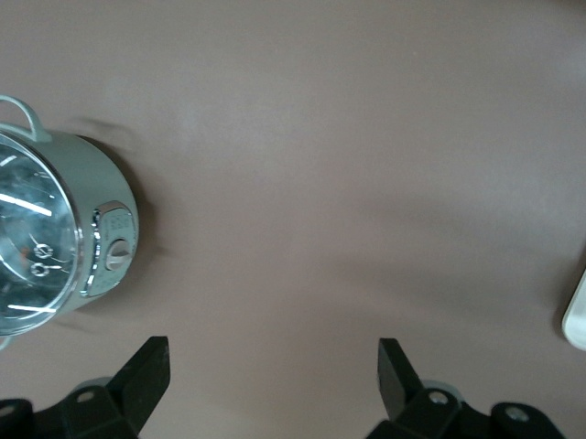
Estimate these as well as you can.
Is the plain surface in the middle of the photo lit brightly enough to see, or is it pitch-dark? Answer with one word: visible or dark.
Visible
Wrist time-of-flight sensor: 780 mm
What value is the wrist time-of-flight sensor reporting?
780 mm
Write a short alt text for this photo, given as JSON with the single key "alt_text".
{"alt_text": "A pale green rounded appliance with a clear lid and a dial on a plain surface, seen above two black gripper fingers."}
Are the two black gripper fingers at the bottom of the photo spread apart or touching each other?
They are spread apart, with a wide gap between them.
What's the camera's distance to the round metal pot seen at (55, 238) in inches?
18.4
